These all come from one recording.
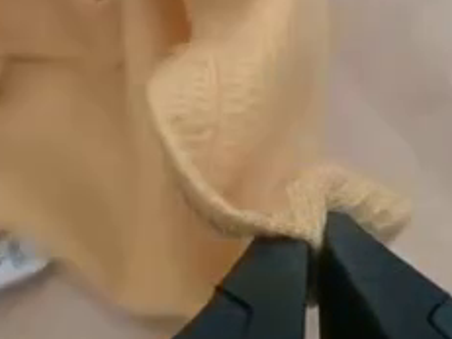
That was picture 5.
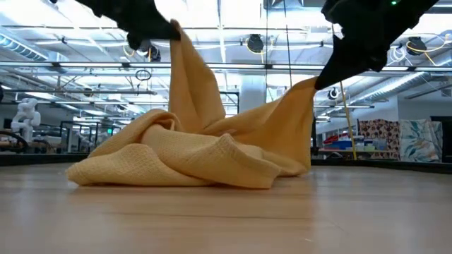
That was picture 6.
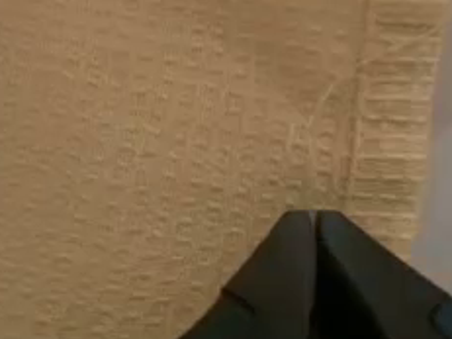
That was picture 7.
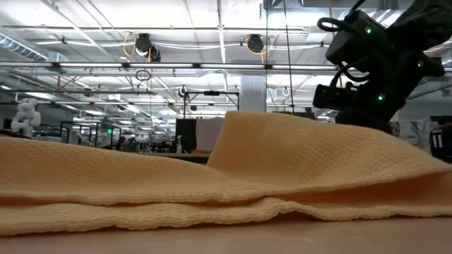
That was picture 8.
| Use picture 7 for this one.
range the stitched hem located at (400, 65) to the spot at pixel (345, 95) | 12 mm |
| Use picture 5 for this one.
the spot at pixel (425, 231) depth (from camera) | 264 mm |
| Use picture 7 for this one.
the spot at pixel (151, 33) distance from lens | 125 mm |
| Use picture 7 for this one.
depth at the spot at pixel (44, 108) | 126 mm |
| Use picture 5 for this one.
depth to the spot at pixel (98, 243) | 242 mm |
